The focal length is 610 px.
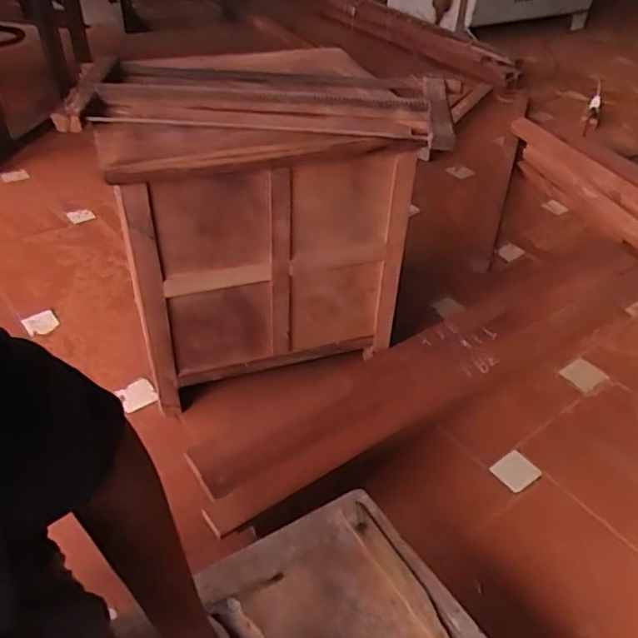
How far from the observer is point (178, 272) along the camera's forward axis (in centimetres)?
90.0

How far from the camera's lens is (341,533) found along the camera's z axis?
78.8cm

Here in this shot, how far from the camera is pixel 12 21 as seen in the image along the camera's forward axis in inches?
74.63

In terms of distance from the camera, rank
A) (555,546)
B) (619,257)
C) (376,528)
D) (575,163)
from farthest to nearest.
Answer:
(575,163)
(619,257)
(555,546)
(376,528)

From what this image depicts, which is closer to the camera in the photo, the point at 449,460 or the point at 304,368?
the point at 449,460

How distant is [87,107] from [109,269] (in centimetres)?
60.3

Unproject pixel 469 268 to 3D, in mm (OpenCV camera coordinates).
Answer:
(348, -117, 1403)

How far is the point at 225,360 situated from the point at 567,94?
6.093ft

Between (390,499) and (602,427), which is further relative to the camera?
(602,427)

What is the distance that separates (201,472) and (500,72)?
1919 mm

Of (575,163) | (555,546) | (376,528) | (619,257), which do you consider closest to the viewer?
(376,528)

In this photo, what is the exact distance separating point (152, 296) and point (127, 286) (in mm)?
512

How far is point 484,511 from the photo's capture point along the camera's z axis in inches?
38.24

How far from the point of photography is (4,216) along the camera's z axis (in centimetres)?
152.0

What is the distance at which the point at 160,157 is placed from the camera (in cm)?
78.1

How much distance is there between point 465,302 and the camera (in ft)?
4.397

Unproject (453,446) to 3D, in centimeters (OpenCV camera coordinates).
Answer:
(22.9, 21.7, 102.9)

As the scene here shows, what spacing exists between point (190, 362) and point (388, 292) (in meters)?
0.371

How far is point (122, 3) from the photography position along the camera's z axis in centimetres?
241.0

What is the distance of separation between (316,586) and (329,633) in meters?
0.055

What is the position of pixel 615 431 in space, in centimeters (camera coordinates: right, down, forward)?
(54.4, 20.7, 111.1)

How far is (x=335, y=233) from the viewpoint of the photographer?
945mm

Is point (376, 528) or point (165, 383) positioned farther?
point (165, 383)
